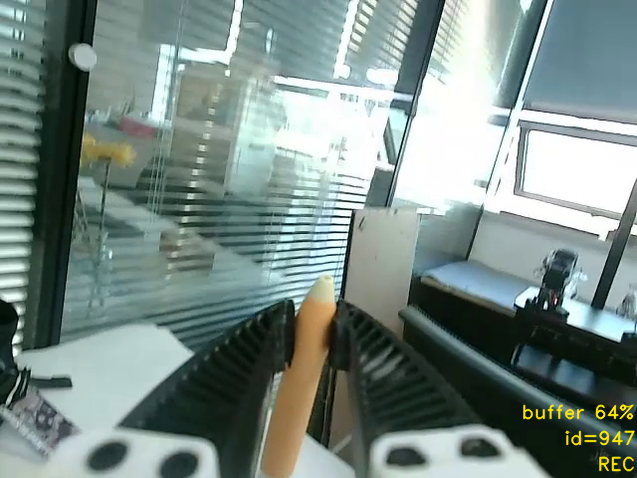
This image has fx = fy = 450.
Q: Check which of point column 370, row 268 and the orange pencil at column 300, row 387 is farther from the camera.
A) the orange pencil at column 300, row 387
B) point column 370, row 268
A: B
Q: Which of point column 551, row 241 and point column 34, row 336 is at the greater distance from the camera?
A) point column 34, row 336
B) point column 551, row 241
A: B
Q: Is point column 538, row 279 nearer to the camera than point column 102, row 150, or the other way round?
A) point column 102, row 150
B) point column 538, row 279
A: A
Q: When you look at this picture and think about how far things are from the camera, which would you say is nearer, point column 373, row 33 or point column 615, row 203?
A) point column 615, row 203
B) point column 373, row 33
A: B
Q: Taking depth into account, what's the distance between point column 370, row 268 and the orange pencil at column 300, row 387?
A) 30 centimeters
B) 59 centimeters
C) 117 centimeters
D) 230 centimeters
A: C
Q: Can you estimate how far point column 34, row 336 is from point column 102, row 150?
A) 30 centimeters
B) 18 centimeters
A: A
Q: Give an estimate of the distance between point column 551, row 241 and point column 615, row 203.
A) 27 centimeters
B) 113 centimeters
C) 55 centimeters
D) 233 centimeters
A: A
